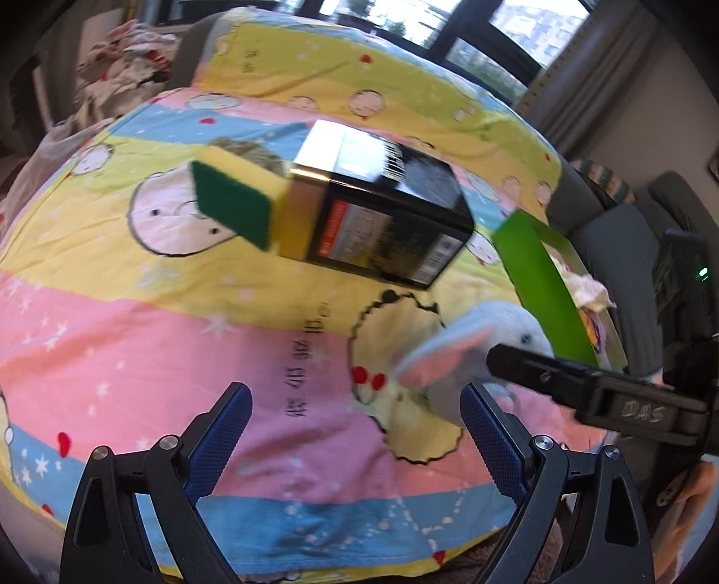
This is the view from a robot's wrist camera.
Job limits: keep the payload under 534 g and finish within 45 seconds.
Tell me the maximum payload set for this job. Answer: The payload must stay under 534 g.
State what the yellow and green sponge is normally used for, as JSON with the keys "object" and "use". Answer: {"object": "sponge", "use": "scrubbing and washing dishes or surfaces"}
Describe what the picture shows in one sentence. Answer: A gripper with two jaws is held over a colourful cartoon-print cloth on which lie a sponge, a dark shiny box, a light blue stuffed toy and an open green box.
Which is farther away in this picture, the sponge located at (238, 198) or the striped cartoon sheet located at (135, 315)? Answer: sponge
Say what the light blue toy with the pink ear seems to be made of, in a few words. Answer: Soft plush fabric
